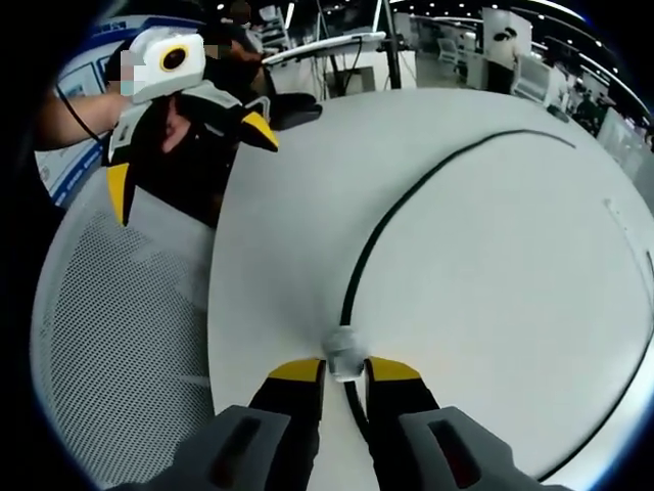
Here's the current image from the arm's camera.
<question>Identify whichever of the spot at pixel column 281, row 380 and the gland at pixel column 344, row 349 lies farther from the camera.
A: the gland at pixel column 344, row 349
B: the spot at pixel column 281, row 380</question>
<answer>A</answer>
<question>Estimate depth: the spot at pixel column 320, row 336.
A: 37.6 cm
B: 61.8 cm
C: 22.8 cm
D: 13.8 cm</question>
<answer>D</answer>
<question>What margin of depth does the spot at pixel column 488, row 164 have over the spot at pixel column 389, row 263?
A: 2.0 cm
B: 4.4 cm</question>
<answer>B</answer>
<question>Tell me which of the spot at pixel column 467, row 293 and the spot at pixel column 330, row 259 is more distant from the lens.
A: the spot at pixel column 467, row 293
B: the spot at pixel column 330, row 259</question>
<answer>B</answer>
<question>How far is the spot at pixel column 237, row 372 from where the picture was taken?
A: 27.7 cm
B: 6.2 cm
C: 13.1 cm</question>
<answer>C</answer>
